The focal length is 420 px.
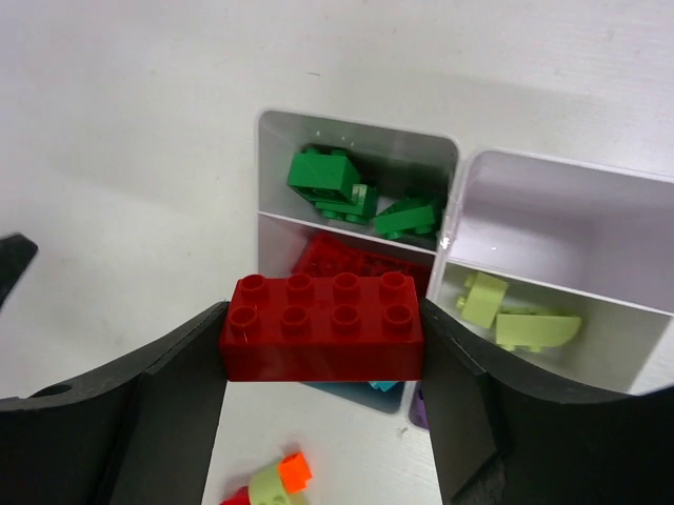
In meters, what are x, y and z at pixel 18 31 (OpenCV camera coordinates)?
(-0.312, -0.219, 0.402)

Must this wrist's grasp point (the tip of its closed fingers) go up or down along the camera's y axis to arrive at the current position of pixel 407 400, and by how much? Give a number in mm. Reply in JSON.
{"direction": "down", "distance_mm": 60}

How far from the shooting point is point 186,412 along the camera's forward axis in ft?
0.328

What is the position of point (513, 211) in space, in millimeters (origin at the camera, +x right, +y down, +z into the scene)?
(119, -30, 284)

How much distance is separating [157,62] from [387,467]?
1.266 ft

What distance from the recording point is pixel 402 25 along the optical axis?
30.6 cm

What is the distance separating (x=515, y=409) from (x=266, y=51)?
34.2 cm

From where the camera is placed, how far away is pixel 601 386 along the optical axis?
0.207 meters

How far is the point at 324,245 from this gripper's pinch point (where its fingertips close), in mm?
121

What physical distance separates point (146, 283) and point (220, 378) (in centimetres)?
27.3

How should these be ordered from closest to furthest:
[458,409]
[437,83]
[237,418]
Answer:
[458,409], [437,83], [237,418]

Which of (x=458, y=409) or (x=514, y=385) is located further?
(x=458, y=409)

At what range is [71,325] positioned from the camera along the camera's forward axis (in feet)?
1.272

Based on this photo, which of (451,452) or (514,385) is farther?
(451,452)

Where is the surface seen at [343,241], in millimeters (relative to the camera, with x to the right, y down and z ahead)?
(3, -9, 266)

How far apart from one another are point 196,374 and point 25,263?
0.141 meters

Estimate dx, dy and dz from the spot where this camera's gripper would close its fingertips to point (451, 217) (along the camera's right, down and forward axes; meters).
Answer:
(0.053, -0.036, 0.030)

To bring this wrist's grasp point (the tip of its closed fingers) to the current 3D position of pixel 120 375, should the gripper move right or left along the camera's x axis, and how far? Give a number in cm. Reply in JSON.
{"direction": "left", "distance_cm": 3.9}

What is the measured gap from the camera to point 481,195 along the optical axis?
0.883ft

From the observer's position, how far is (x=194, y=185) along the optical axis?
35.2cm

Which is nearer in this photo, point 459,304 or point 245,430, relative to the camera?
point 459,304

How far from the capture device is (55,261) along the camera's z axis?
0.392 m

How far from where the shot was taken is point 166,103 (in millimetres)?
359

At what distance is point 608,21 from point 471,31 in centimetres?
8.6

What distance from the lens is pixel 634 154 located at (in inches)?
10.53

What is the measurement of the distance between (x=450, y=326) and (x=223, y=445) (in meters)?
0.300

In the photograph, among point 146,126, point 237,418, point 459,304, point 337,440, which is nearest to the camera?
point 459,304
